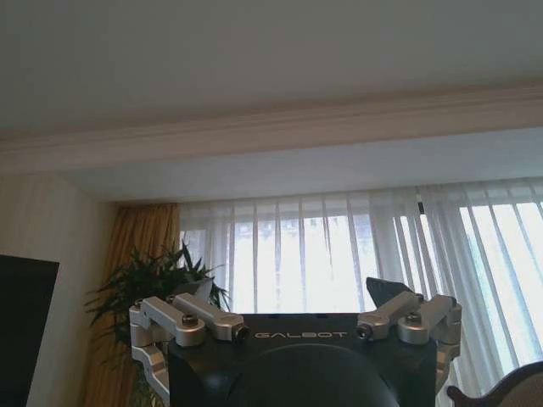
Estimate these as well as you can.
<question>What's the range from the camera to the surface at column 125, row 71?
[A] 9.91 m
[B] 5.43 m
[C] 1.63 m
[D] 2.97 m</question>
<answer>[C] 1.63 m</answer>
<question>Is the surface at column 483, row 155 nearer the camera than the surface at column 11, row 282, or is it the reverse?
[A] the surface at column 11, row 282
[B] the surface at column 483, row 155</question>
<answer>[A] the surface at column 11, row 282</answer>
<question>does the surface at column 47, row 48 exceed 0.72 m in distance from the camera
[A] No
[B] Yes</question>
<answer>[B] Yes</answer>
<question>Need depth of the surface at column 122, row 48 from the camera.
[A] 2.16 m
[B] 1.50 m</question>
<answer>[B] 1.50 m</answer>
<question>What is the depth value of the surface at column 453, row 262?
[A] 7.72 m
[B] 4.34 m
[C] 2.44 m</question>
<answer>[C] 2.44 m</answer>
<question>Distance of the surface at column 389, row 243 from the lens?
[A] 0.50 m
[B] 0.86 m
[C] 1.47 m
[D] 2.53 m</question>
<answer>[D] 2.53 m</answer>
